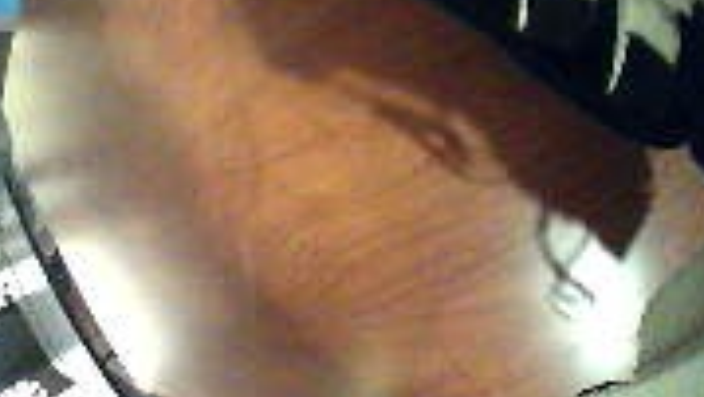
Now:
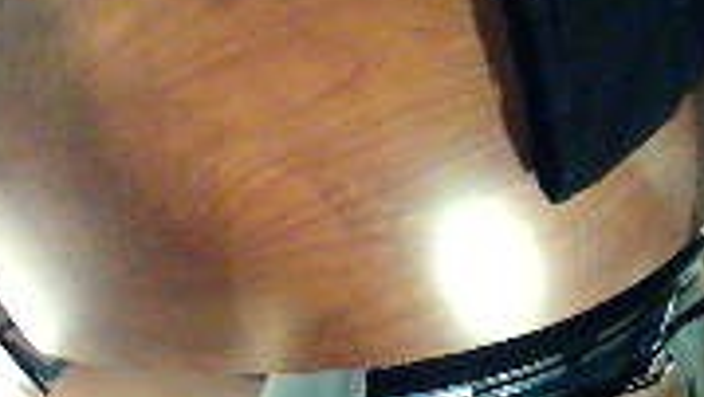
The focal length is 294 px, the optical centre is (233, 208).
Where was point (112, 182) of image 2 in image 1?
[219, 245]
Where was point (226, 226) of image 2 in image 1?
[325, 292]
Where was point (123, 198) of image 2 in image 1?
[229, 260]
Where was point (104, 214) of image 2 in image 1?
[211, 272]
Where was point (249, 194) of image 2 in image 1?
[347, 264]
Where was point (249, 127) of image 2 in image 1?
[346, 201]
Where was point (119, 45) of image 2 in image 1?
[222, 125]
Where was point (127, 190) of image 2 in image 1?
[233, 253]
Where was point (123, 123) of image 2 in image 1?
[229, 195]
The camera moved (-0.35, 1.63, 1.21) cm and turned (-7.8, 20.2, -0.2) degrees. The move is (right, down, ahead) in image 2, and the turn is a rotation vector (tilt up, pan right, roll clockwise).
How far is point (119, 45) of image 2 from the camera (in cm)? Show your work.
In image 1: (222, 125)
Lens distortion: too large to triangulate
Depth by eye ~ 14.5 cm
